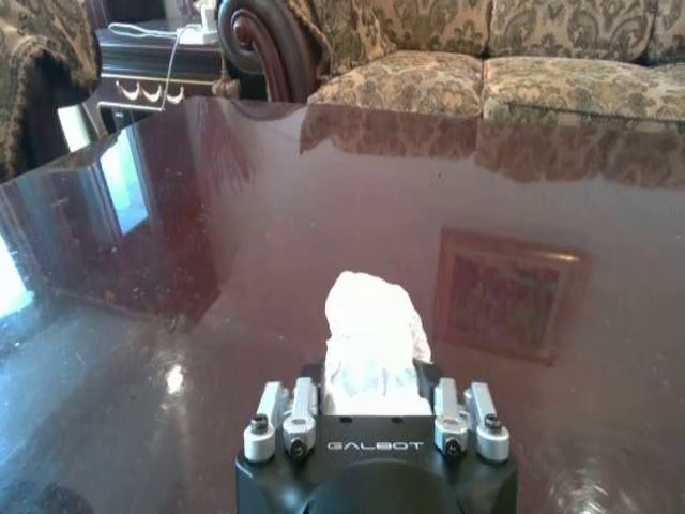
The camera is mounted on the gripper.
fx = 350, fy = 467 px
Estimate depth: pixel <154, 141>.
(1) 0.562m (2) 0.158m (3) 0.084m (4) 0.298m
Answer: 1
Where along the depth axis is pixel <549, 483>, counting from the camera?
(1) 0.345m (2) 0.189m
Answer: 2
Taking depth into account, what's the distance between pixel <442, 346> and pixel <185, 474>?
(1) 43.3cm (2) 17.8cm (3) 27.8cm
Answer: 2
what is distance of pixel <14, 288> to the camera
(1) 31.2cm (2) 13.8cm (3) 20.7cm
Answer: 1
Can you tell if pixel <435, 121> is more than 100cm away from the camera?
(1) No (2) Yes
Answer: 1
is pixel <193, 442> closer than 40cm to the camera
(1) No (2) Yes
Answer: 2
